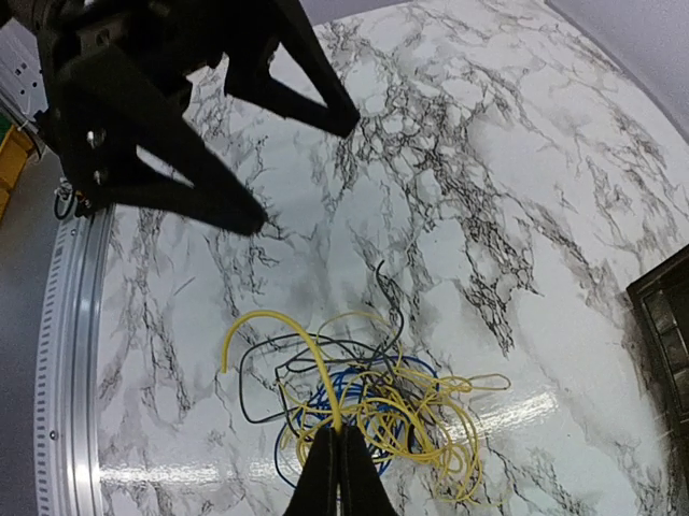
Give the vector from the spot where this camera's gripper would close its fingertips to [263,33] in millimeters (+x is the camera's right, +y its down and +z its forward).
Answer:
(-34, -153, 53)

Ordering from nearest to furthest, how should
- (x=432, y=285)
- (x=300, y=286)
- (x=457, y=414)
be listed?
1. (x=457, y=414)
2. (x=432, y=285)
3. (x=300, y=286)

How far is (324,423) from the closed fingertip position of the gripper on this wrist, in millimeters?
175

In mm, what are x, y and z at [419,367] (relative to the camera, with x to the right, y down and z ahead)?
(61, 82, 259)

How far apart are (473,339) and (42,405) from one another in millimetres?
468

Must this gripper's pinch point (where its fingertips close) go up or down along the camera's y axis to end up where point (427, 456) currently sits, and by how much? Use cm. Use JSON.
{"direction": "down", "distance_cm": 8.7}

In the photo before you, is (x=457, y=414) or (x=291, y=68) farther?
(x=291, y=68)

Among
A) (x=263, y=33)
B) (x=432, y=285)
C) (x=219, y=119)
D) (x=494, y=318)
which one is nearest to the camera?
(x=263, y=33)

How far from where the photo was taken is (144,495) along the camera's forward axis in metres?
0.252

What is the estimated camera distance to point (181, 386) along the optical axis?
29.4 centimetres

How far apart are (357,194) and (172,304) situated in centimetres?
20.8

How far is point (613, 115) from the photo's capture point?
0.318 metres

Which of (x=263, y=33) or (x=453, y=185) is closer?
(x=263, y=33)

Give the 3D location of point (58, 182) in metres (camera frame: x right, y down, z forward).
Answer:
(-0.489, -0.129, 0.522)

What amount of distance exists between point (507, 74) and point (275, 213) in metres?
0.320

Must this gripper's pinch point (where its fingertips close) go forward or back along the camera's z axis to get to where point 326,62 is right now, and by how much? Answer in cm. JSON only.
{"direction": "forward", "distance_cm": 5.3}

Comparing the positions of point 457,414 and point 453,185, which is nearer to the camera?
point 457,414

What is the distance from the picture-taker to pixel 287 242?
1.107ft

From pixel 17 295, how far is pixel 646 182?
820mm

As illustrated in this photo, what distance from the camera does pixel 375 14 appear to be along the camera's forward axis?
1.656 feet

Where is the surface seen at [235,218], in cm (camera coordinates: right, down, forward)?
(-3.3, -1.2, 11.8)

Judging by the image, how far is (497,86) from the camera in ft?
1.221

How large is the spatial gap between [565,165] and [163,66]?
344 millimetres

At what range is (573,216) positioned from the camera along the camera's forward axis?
0.281 m

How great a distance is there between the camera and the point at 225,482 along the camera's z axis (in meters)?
0.248

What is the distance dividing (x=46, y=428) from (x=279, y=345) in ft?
1.028

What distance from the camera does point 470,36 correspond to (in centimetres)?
42.9
